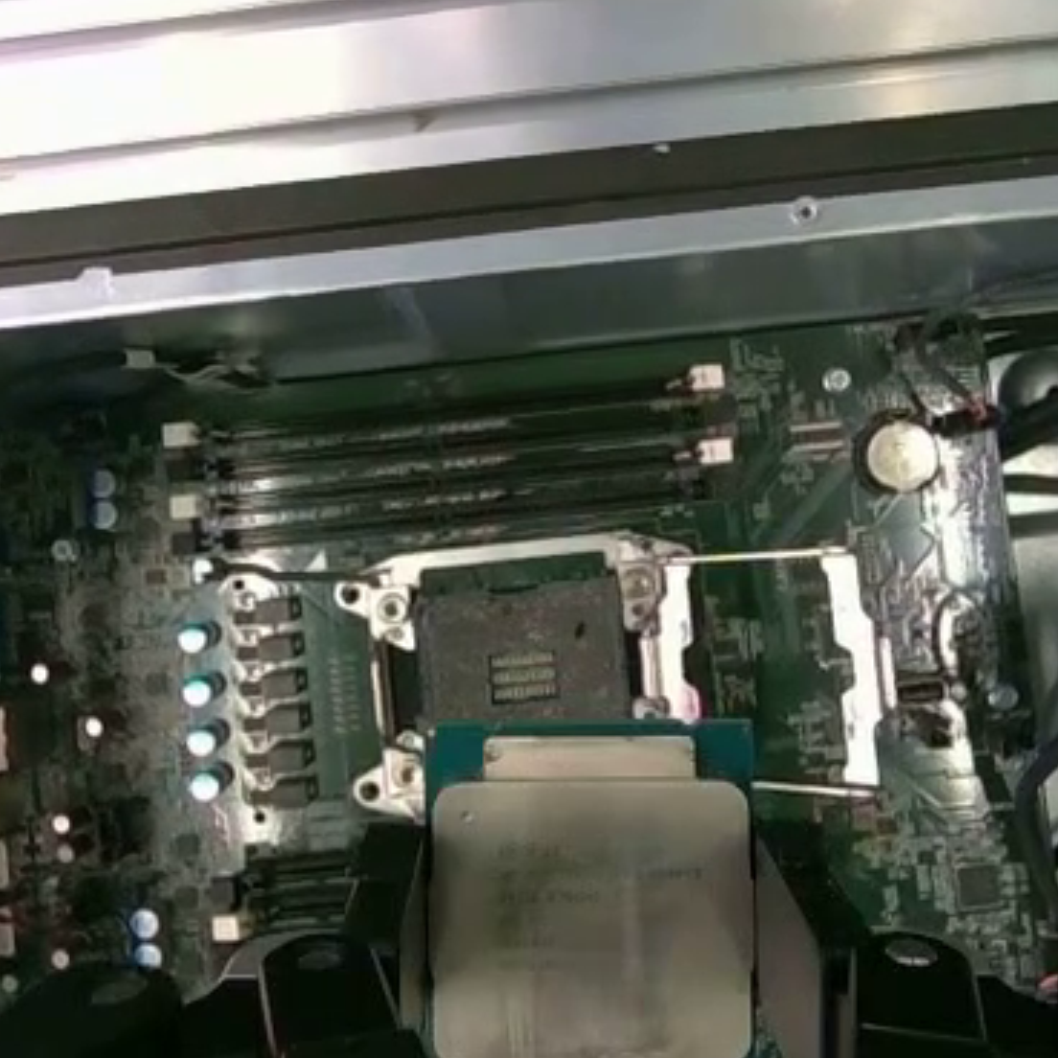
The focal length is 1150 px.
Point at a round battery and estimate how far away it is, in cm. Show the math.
Pixel: (904, 449)
Endpoints: (861, 455), (941, 455)
Size in pixels = 941 - 861 = 80 px
Actual size ≈ 2.3 cm
Depth = focal length * actual size / size in pixels = 1150 * 2.3 / 80 = 33.1 cm
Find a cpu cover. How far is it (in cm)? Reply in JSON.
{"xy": [771, 662], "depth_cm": 32.4}
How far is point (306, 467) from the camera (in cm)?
32.9
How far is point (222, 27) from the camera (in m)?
0.367
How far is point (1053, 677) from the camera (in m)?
0.334
